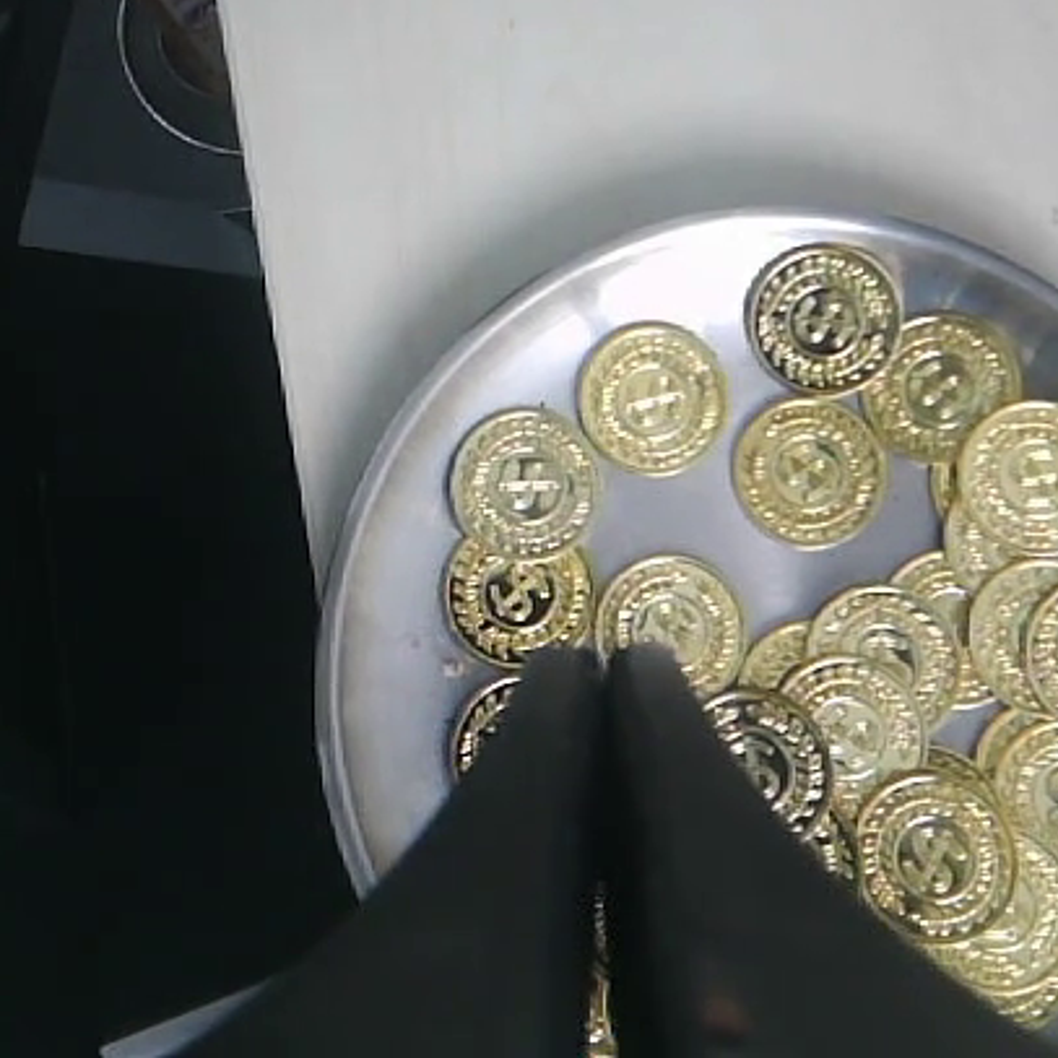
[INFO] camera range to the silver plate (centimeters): 28.1
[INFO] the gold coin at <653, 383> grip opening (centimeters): 3.4
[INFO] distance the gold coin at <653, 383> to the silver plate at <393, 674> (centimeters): 8.7
